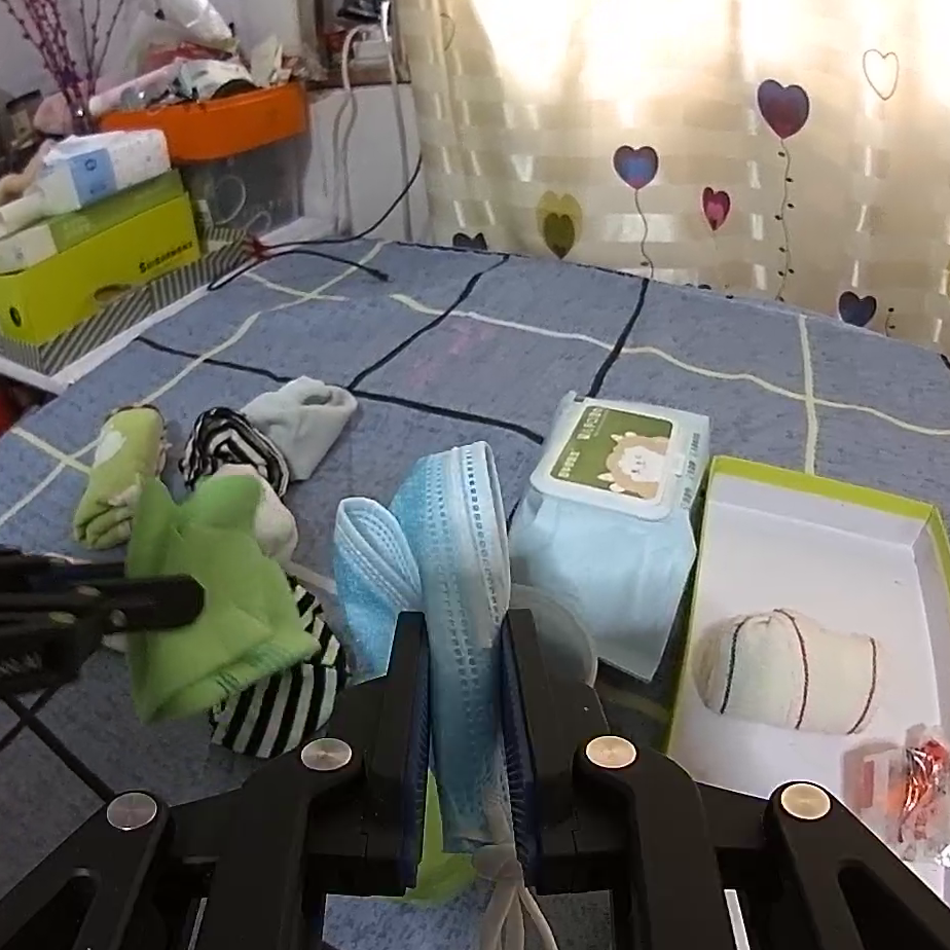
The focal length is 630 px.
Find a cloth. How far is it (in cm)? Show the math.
Location: (302, 419)
Edge pixels: (284, 385), (331, 448)
Apparent size = sqrt((331 - 284)^2 + (448 - 385)^2) = 79 px
True size ≈ 5.1 cm
Distance = focal length * true size / apparent size = 630 * 5.1 / 79 = 40.7 cm
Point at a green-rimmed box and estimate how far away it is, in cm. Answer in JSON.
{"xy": [862, 558], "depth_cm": 31.7}
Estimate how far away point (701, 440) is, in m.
0.32
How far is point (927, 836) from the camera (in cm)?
16.5
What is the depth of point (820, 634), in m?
0.23
